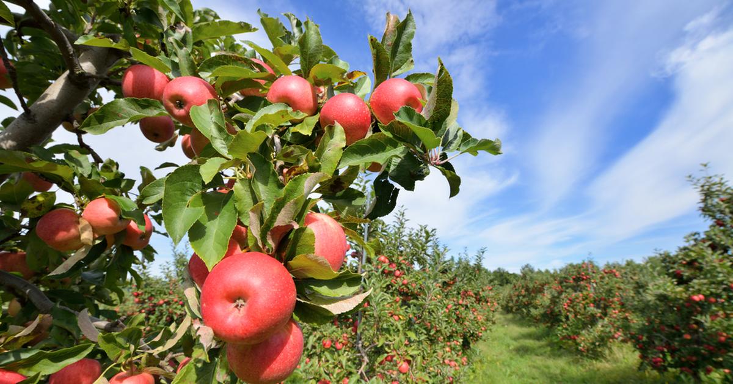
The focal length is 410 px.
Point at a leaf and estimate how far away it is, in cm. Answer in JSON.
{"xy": [121, 114], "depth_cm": 45.4}
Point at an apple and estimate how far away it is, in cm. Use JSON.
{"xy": [248, 298], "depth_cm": 31.3}
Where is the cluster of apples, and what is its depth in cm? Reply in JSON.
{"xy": [99, 222], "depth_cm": 61.7}
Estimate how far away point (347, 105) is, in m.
0.414
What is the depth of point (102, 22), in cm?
73.1
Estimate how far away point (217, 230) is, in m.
0.353
